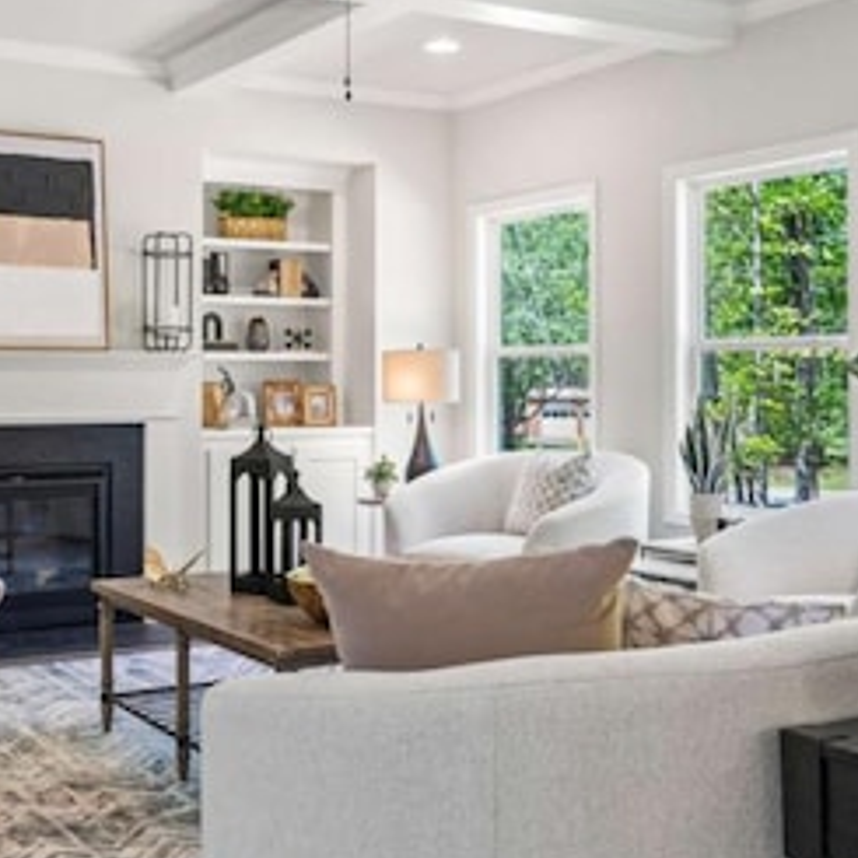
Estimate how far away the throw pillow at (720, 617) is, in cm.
223.4
